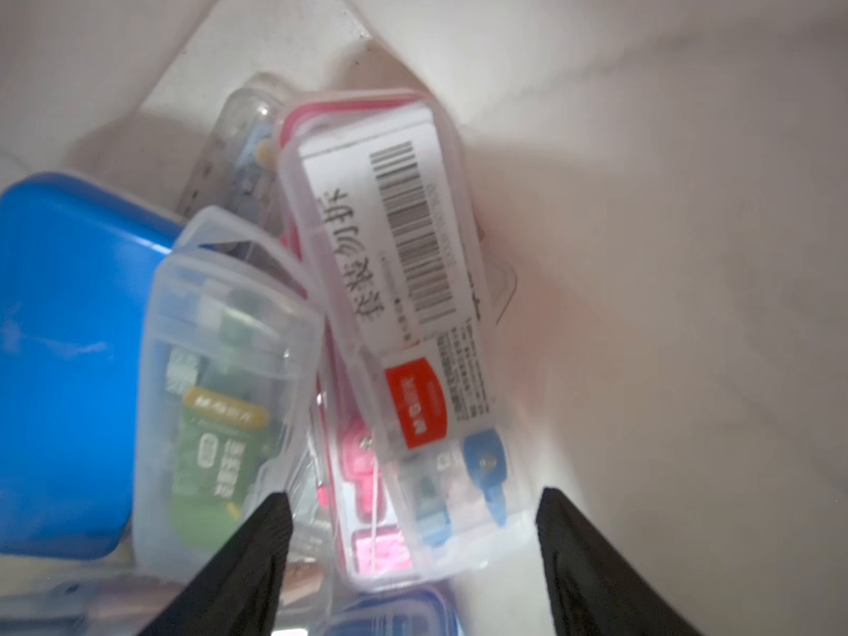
1. Is the green label at <218, 396> more than 20 centimeters distant from the gripper fingertips along a straight line? (yes/no)
No.
2. To line up with the blue box at <59, 359>, does the gripper go right or left?
left
